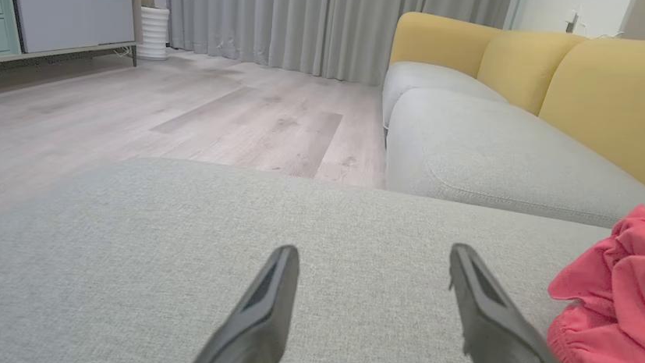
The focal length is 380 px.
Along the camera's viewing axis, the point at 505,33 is 7.7 feet out.
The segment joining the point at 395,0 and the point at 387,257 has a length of 11.6 feet.
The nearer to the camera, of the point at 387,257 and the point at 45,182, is the point at 387,257.
